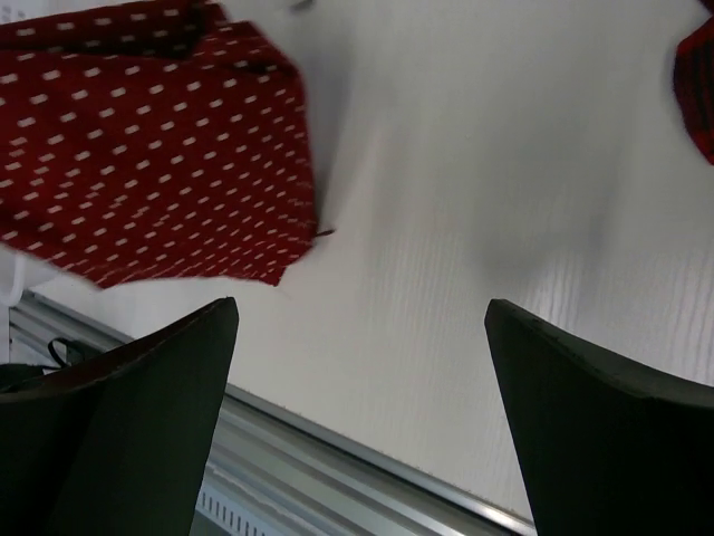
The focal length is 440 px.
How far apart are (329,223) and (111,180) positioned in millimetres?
168

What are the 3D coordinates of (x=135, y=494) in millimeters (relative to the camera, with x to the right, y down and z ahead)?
(-44, 47, 87)

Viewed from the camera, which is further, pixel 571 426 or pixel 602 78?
pixel 602 78

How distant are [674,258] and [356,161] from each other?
224 mm

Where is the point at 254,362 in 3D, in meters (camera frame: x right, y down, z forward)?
(-0.095, 0.098, 0.423)

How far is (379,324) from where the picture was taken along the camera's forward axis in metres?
0.347

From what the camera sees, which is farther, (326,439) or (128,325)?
(128,325)

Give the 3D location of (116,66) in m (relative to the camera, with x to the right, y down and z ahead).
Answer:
(-0.116, -0.095, 0.216)

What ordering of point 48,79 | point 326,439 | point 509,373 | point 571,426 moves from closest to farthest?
point 571,426 < point 509,373 < point 48,79 < point 326,439

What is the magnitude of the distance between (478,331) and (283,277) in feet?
0.581

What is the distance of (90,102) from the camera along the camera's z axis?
0.715 feet

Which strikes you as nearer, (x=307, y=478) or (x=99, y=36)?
(x=99, y=36)

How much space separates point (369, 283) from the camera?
0.350 metres

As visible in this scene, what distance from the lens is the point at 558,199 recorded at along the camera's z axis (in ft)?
0.903

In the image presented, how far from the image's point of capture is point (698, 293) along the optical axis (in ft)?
0.790

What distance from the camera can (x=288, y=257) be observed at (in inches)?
13.28

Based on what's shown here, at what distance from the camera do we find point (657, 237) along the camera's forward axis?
0.249m

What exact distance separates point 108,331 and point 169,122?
422mm

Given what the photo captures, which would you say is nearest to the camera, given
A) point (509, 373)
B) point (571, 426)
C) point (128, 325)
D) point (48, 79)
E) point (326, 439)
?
point (571, 426)

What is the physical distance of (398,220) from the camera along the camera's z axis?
33.3 centimetres

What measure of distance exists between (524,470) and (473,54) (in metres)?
0.270

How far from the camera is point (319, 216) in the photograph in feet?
1.217

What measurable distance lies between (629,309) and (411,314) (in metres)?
0.144
